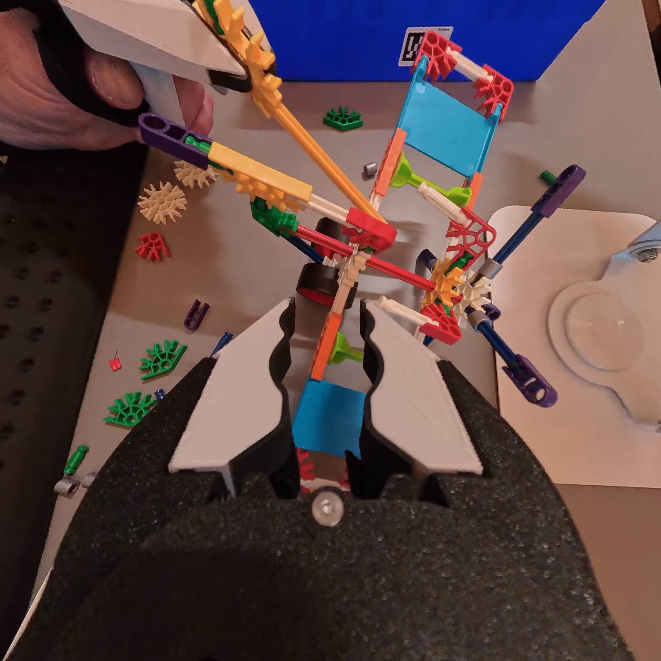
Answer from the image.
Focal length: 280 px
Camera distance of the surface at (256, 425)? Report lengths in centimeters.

7.1 cm

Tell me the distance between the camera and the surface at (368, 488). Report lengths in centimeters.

19.1 cm

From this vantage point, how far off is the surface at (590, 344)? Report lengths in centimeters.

21.6 cm

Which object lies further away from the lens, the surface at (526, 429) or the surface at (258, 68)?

The surface at (526, 429)

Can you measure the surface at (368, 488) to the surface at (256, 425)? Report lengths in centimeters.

15.4 cm

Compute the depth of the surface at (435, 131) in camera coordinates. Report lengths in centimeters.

16.1 cm

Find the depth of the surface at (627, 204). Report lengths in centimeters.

25.8 cm

